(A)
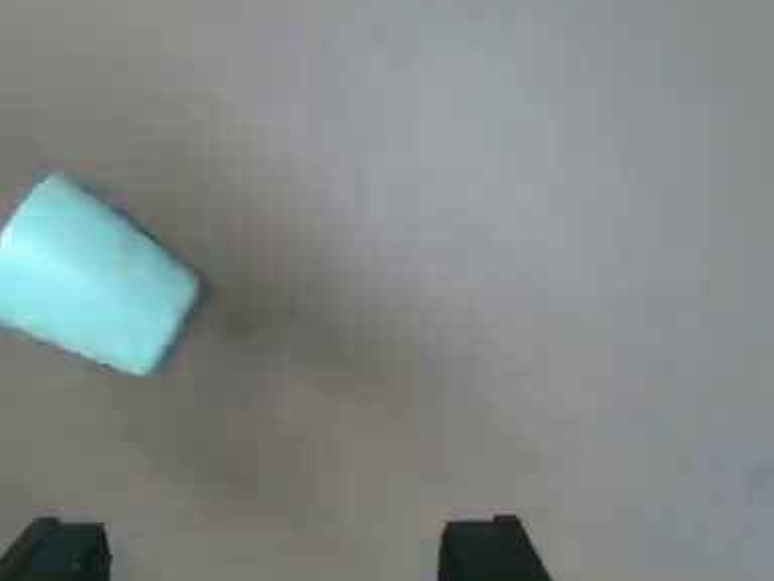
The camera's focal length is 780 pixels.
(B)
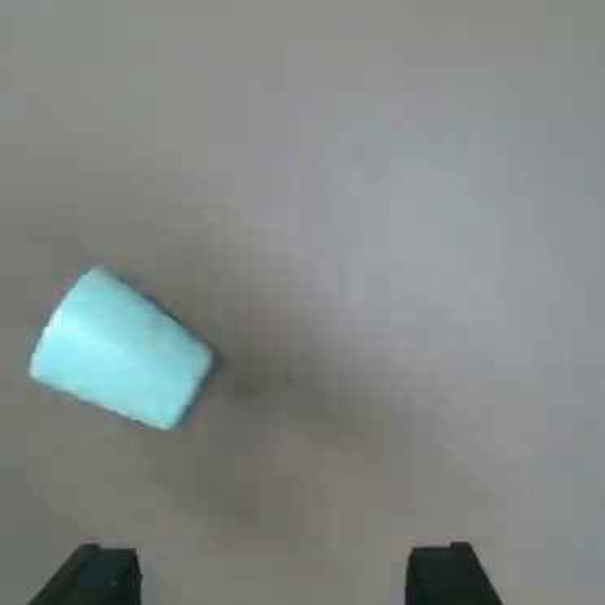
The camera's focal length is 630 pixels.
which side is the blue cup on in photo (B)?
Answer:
Left.
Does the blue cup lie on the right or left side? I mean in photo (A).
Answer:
Left.
